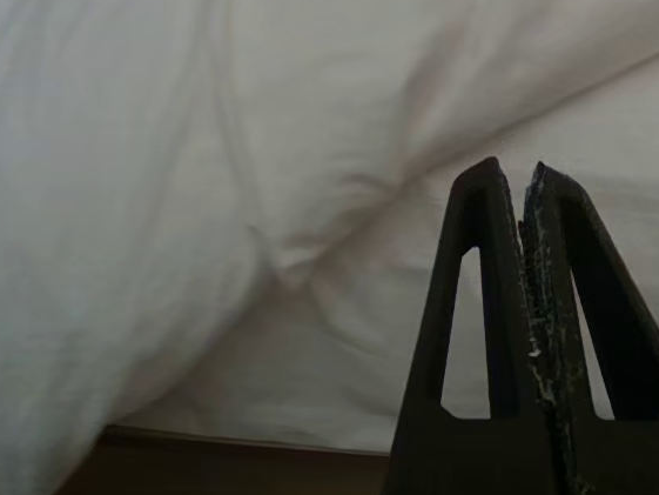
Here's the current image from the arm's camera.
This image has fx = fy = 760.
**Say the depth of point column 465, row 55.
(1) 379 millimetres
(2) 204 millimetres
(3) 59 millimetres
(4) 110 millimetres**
1

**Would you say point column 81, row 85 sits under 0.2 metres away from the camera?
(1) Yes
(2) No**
2

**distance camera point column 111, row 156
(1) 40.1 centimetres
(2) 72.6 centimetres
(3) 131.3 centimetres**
1

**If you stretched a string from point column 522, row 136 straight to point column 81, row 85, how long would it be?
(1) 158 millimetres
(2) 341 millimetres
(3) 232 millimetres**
3

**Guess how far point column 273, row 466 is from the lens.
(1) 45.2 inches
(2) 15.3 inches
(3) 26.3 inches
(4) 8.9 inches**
3

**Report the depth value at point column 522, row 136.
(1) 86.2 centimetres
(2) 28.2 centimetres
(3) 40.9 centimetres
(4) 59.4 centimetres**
3

